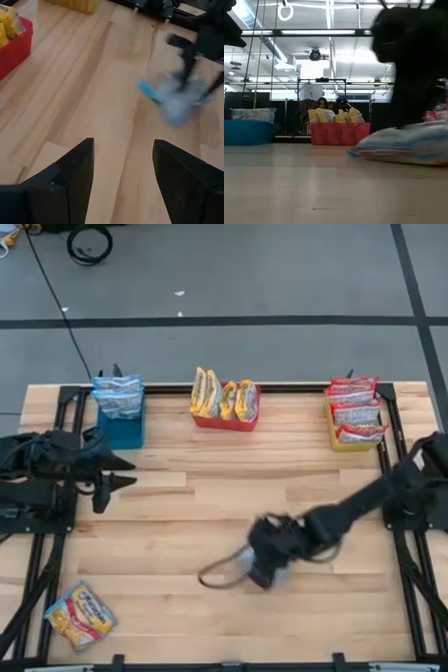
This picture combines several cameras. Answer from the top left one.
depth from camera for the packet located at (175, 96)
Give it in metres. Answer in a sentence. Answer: Along the camera's viewing axis, the packet located at (175, 96) is 0.433 metres out.
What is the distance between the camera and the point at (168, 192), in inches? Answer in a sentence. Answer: Relative to the camera, the point at (168, 192) sits at a depth of 3.4 inches.
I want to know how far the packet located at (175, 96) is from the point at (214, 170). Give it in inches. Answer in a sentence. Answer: From the packet located at (175, 96) to the point at (214, 170) it is 15.0 inches.
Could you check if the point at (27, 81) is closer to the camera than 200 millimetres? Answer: no
